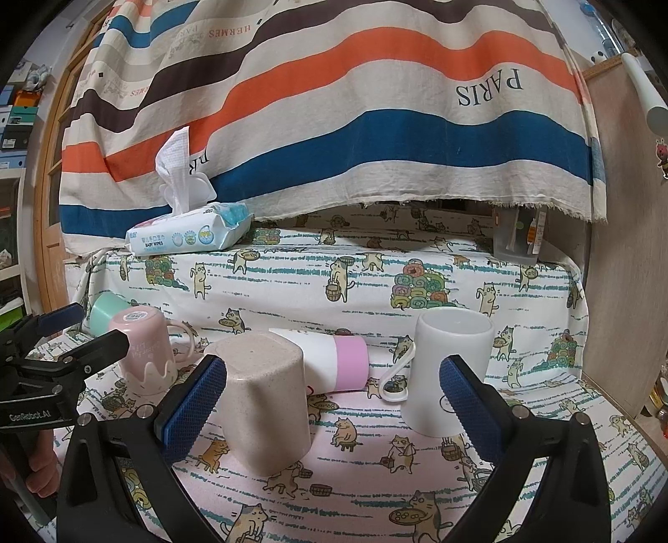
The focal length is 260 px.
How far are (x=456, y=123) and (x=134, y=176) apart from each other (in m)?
0.555

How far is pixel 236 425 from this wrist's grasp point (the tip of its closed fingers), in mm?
95

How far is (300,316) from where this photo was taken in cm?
32.1

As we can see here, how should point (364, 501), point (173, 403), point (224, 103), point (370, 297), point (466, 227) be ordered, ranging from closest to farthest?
point (173, 403)
point (364, 501)
point (370, 297)
point (224, 103)
point (466, 227)

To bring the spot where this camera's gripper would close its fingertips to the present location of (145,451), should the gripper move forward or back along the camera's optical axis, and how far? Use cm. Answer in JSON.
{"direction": "back", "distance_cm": 8.4}

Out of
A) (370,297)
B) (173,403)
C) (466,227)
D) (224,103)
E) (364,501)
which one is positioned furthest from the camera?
(466,227)

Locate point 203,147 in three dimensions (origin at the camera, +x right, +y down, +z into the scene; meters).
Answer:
(-0.228, -0.236, 0.361)

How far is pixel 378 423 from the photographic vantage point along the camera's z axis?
228 mm

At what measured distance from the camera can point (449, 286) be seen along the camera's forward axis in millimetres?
298

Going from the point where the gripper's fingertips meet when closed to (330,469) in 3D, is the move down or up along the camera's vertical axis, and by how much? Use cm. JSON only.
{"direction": "down", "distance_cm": 11.8}

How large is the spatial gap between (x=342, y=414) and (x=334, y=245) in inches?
9.26

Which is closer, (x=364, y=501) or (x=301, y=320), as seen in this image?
(x=364, y=501)

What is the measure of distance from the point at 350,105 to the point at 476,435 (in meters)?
0.344

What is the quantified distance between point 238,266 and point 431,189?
26.4 centimetres

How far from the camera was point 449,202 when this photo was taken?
1.457ft

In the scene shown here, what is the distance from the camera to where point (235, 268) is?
32.3 centimetres

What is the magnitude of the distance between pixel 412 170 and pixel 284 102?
21.5 centimetres

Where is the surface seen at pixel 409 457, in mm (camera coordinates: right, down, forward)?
(66, 154, 179)

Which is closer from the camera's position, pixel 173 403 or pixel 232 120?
pixel 173 403

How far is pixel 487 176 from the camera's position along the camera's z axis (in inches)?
11.02

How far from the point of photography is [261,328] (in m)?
0.342

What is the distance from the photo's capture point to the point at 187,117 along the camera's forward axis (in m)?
0.333

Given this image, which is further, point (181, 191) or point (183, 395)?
point (181, 191)

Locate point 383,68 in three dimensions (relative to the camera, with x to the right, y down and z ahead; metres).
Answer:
(0.060, -0.256, 0.225)

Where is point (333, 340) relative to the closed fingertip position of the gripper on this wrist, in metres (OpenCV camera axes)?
(-0.002, 0.026, 0.142)

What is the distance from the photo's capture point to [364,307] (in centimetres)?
31.0

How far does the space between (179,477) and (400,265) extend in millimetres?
323
